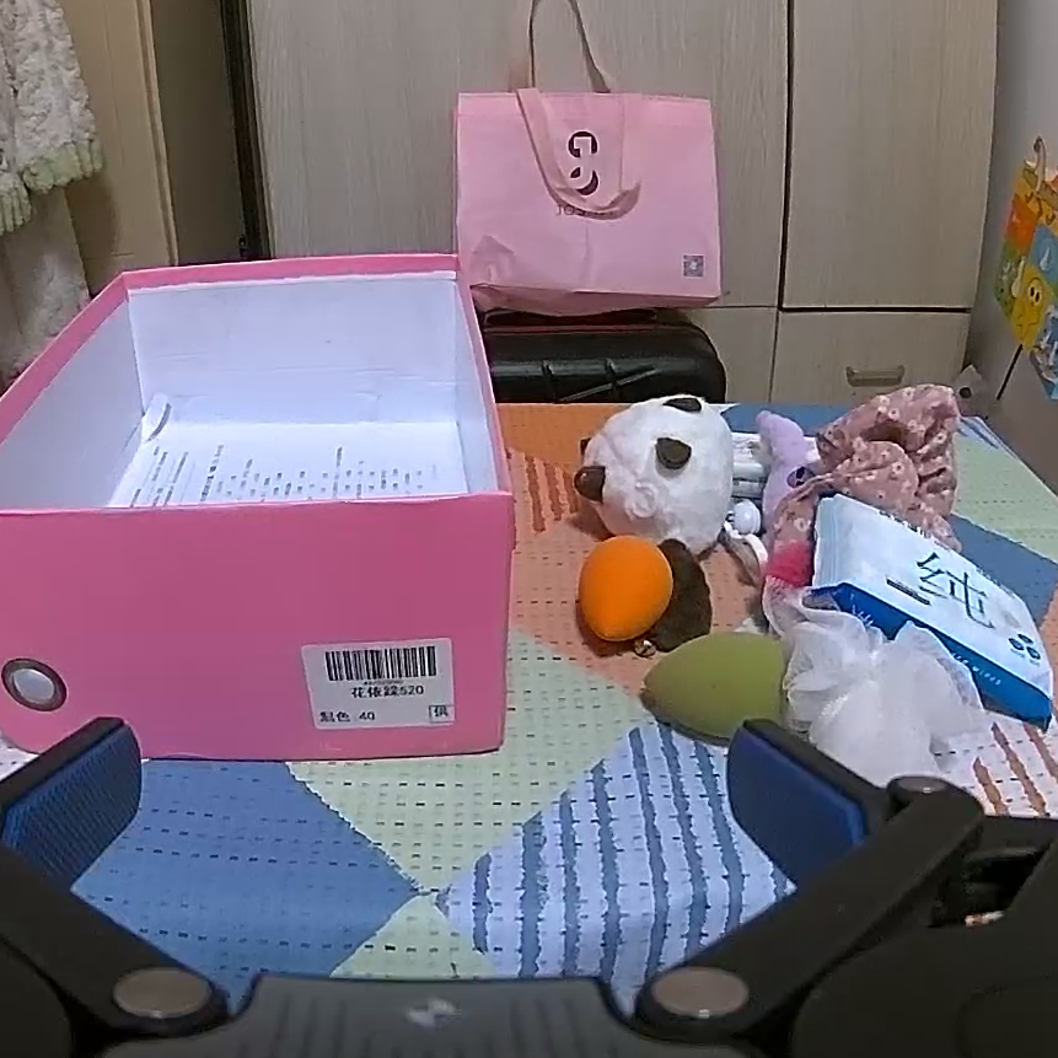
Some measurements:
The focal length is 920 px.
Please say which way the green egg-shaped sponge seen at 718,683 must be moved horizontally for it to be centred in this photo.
left
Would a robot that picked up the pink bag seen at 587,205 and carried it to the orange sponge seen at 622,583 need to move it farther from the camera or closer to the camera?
closer
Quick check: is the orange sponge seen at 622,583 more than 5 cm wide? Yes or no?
no
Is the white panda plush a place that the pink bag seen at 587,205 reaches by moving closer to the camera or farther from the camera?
closer
